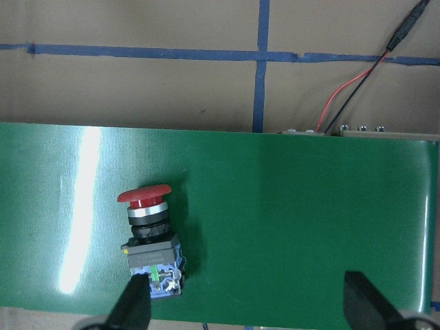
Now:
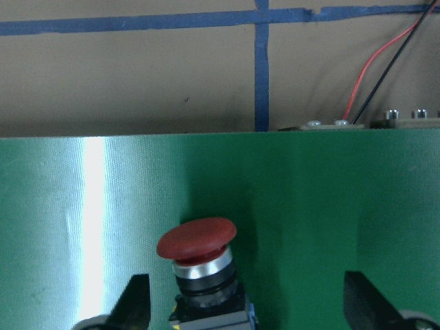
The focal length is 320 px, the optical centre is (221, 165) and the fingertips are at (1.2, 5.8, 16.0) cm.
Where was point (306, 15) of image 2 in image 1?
[293, 57]
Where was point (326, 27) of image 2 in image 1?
[307, 66]
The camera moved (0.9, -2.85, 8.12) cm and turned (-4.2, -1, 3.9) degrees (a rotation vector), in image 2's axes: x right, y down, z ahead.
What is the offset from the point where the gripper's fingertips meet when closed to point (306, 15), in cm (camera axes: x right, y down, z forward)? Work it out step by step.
Match in image 1: (293, 57)
Lens distortion: small, but the shift is too small to rely on once the turn is undone
Depth by eye ≈ 22.7 cm
Right of the camera = (x - centre x) · depth / focal length = (306 - 221) · 22.7 / 320 = 6.0 cm
Down from the camera = (y - centre y) · depth / focal length = (15 - 165) · 22.7 / 320 = -10.6 cm
Offset = (right, down, depth) - fingertips = (6.0, -10.6, 22.7) - (1.2, 5.8, 16.0) = (4.8, -16.4, 6.7) cm
Between the fingers? no
